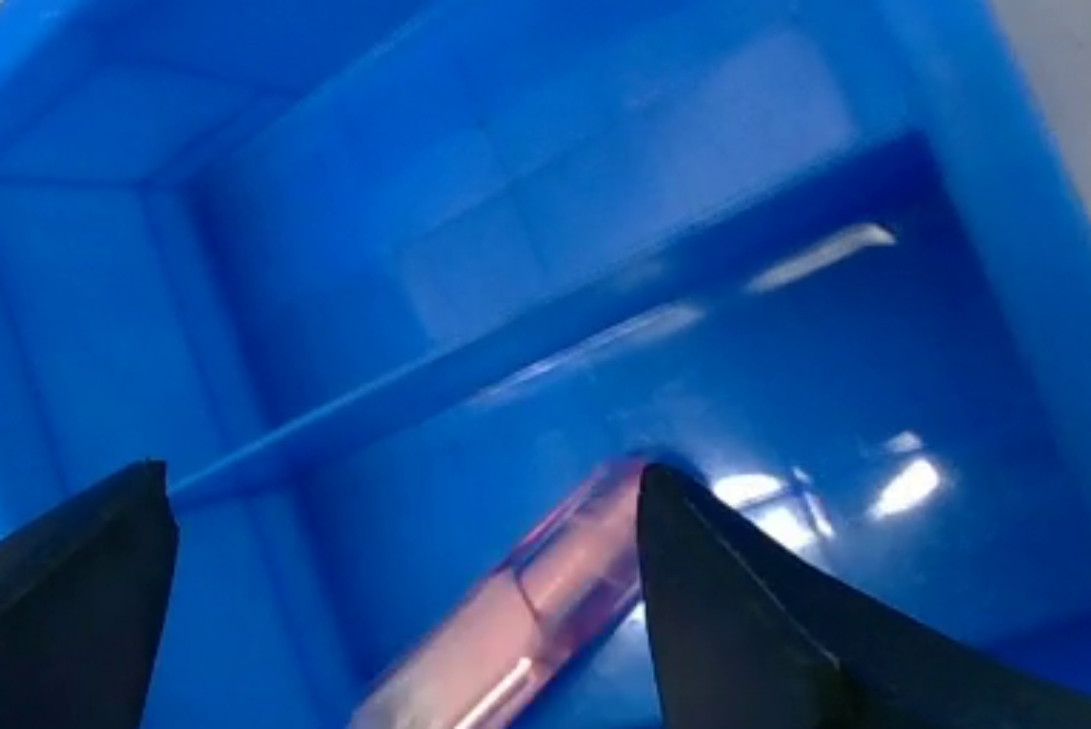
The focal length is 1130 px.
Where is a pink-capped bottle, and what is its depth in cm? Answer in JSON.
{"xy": [569, 581], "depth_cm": 21.8}
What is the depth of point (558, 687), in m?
0.24
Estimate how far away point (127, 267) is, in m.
0.27
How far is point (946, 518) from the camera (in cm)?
19.4
